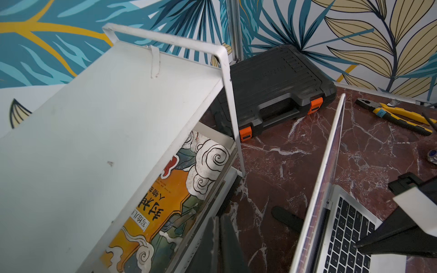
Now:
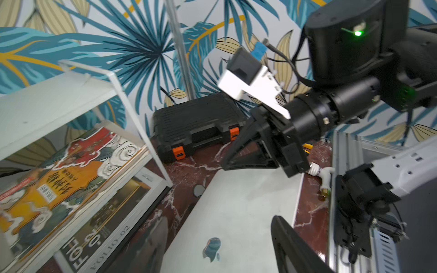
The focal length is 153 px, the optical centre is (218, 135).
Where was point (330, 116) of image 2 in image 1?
moved
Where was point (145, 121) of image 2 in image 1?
hidden
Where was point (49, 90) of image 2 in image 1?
[110, 85]
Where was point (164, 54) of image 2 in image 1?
out of view
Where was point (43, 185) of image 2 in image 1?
hidden
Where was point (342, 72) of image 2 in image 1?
moved
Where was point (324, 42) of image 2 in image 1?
moved
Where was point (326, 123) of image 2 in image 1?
moved
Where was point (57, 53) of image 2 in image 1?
[89, 10]
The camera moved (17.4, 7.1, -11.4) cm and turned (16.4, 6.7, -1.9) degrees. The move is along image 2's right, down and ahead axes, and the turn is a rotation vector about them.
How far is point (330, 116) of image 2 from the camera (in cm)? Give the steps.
Match in image 1: it moved, so can't triangulate
Depth by eye ≈ 17.9 cm
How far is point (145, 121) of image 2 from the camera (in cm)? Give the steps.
Match in image 1: hidden, so can't triangulate
Depth by eye ≈ 70.7 cm
